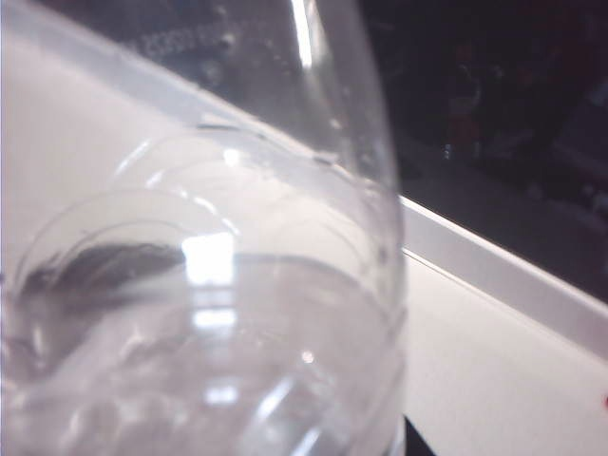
(1) Depth check: which is nearer the camera, the point at <461, 174> or the point at <482, 370>?
Solution: the point at <482, 370>
(2) Which is closer to the camera if you compare the point at <535, 56> and the point at <432, 193>?
Solution: the point at <535, 56>
(3) Are the camera and the point at <469, 338> separated by more than 20 centimeters?
Solution: yes
(4) Estimate the camera's range to the point at <486, 165>. I need it in centimeters.
Solution: 48.2 centimeters
(5) Give the 3D distance separating the point at <486, 165> and the point at <535, 56>. I need it in centimeters.
Solution: 11.7 centimeters
